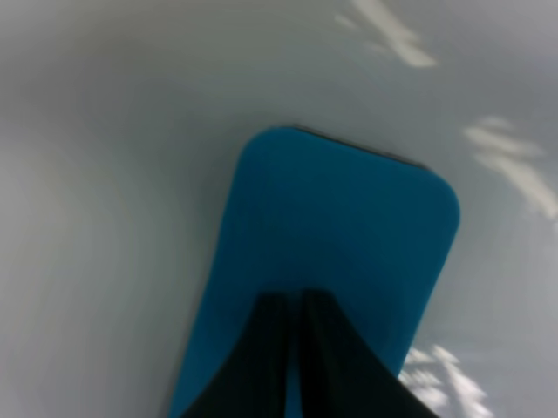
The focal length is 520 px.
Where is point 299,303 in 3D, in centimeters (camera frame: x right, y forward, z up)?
(0.5, 12.2, -2.1)

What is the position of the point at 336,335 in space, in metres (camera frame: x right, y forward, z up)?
(0.011, 0.094, -0.022)

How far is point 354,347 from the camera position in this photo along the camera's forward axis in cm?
9.0

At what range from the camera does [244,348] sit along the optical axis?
3.56 inches

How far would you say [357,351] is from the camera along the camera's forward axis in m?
0.089

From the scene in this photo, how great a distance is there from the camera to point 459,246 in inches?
4.90

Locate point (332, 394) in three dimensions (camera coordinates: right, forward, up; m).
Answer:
(0.008, 0.077, -0.026)

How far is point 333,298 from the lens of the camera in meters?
0.111

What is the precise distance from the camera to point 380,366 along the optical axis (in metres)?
0.085

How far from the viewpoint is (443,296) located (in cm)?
12.7

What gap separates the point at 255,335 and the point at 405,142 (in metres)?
0.058

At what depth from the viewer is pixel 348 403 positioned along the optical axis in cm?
7.4

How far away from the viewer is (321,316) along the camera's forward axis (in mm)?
101

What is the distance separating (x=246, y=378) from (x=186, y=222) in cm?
5.8

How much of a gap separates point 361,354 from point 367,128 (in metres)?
0.055
